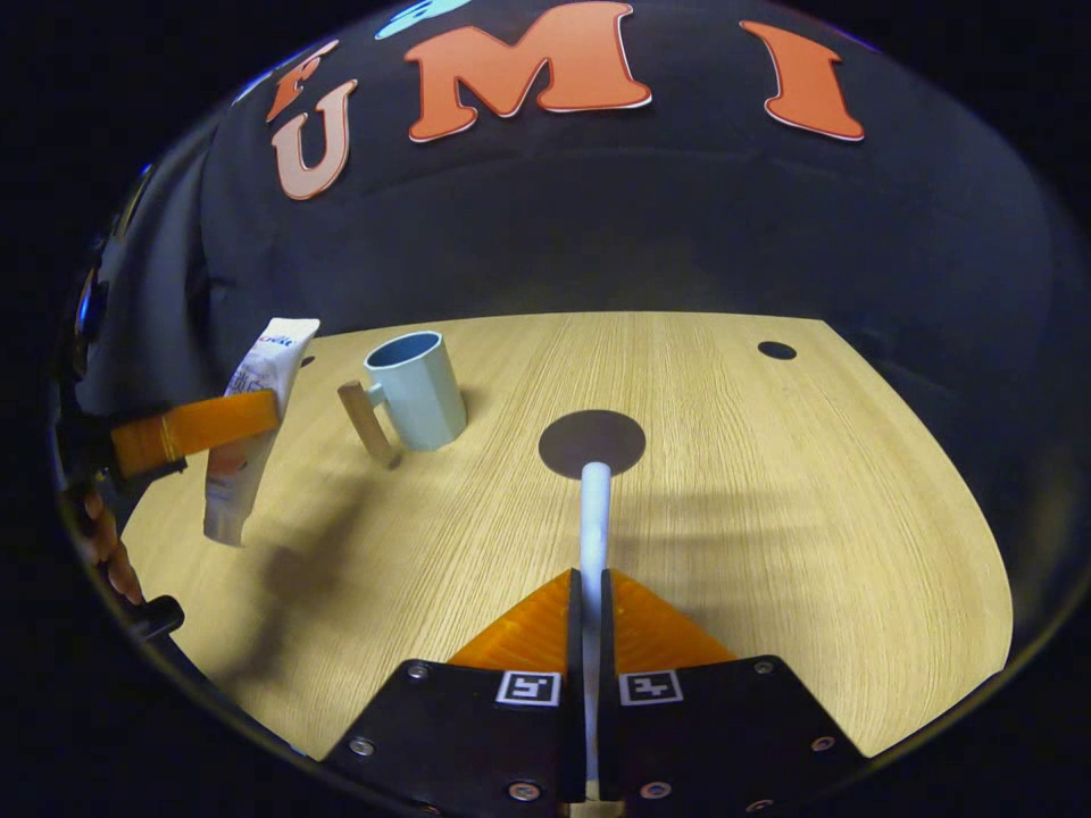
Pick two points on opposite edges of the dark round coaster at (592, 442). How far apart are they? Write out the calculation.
True span ≈ 8.7 cm
Edge pixels: (539, 450), (645, 436)
Span in the image = sqrt((645 - 539)^2 + (450 - 436)^2) = 107 px
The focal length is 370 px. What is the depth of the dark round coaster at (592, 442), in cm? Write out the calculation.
Distance from the camera = focal length * true span / span in the image = 370 * 8.7 / 107 = 30.1 cm
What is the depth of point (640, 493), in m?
0.248
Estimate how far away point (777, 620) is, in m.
0.155
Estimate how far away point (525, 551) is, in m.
0.215
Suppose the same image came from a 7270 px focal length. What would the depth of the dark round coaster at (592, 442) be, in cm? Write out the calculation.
Distance from the camera = focal length * true span / span in the image = 7270 * 8.7 / 107 = 591.1 cm
